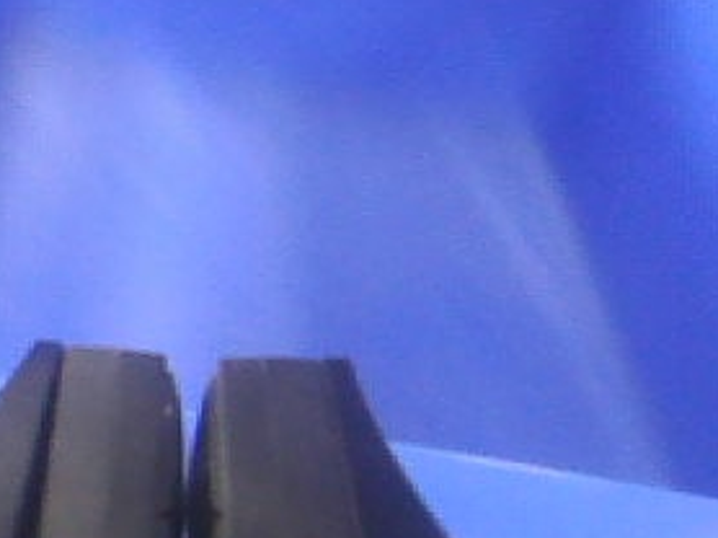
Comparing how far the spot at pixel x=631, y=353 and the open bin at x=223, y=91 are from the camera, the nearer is the spot at pixel x=631, y=353.
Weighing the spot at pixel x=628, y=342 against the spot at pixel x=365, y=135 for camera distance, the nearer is the spot at pixel x=628, y=342.
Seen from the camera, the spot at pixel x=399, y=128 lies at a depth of 27.5 inches.
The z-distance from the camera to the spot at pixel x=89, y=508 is 3.8 inches.
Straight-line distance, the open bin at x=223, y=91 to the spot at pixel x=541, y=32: 6.7 inches.
